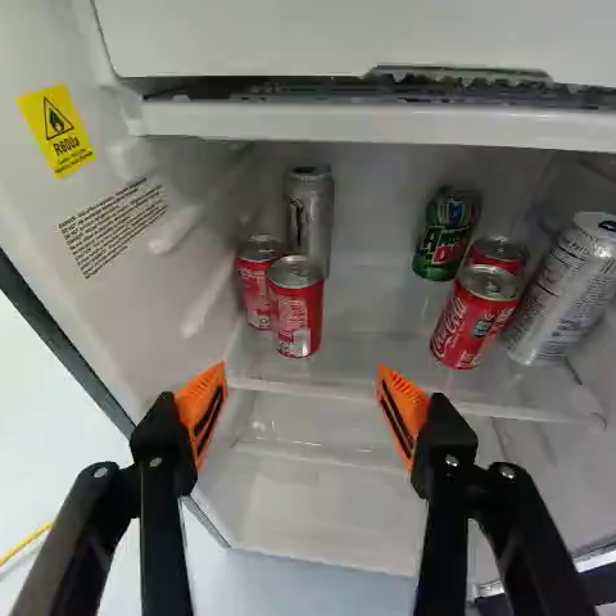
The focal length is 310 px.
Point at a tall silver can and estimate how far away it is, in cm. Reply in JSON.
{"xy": [308, 185], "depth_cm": 35.1}
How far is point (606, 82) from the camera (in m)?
0.130
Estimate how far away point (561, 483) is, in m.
0.340
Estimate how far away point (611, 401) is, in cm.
28.4
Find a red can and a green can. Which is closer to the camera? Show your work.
Red can: pixel (483, 302), depth ≈ 27.3 cm
Green can: pixel (453, 208), depth ≈ 38.2 cm
Comparison: 27.3 < 38.2
Closer to the camera: red can
